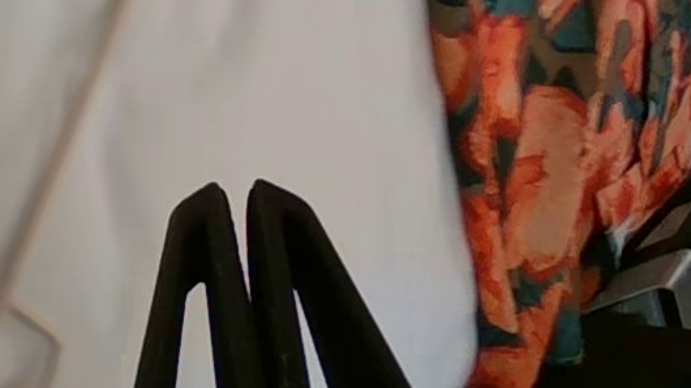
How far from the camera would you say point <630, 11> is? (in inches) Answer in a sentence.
It's roughly 20.9 inches from the lens.
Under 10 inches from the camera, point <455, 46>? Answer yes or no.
No
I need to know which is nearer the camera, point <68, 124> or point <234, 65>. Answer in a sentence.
It looks like point <68, 124> is nearer.
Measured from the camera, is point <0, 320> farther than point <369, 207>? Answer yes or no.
No
